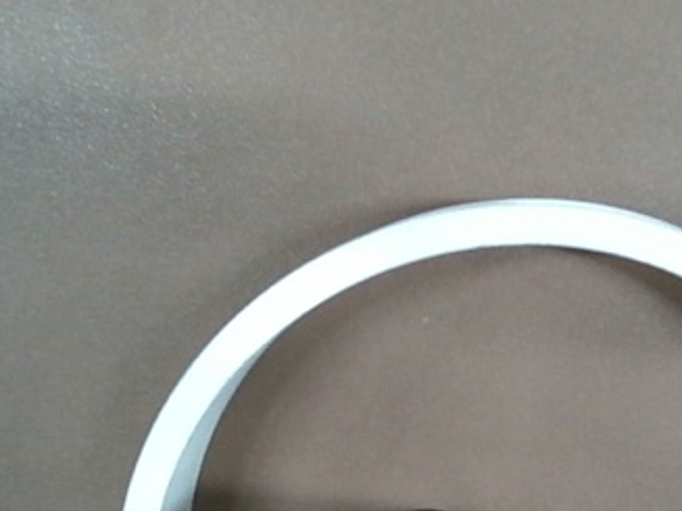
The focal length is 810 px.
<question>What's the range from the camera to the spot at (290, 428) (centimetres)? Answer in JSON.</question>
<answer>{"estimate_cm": 17.3}</answer>
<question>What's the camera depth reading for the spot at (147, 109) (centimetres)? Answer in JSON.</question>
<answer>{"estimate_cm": 17.2}</answer>
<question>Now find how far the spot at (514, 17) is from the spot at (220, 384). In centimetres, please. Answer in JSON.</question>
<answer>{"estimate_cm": 8.9}</answer>
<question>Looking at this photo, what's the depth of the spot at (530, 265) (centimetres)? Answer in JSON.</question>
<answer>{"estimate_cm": 16.3}</answer>
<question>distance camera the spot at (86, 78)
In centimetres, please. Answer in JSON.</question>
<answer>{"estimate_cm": 17.4}</answer>
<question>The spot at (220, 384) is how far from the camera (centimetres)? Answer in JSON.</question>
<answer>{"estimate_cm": 15.1}</answer>
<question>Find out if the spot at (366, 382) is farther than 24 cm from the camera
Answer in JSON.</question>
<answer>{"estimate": false}</answer>
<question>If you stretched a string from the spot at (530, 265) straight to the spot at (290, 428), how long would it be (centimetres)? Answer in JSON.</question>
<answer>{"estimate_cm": 6.1}</answer>
